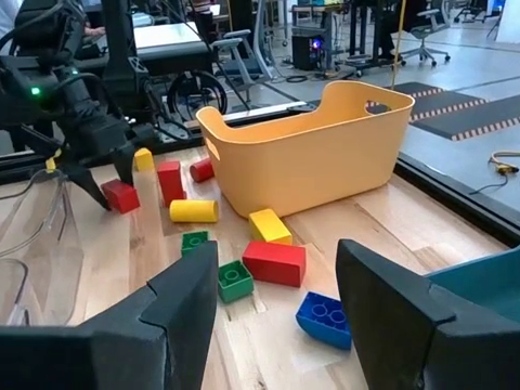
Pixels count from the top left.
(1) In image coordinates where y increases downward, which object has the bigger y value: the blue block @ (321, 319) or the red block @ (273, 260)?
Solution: The blue block
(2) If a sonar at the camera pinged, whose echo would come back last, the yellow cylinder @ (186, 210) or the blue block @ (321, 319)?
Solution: The yellow cylinder
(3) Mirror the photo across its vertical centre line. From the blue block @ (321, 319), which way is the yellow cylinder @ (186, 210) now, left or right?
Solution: Right
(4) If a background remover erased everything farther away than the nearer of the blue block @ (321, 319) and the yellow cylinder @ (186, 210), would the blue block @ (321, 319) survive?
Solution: Yes
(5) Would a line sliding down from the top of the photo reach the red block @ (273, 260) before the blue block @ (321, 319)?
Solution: Yes
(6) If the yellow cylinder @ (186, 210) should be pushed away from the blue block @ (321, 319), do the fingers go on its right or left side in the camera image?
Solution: Right
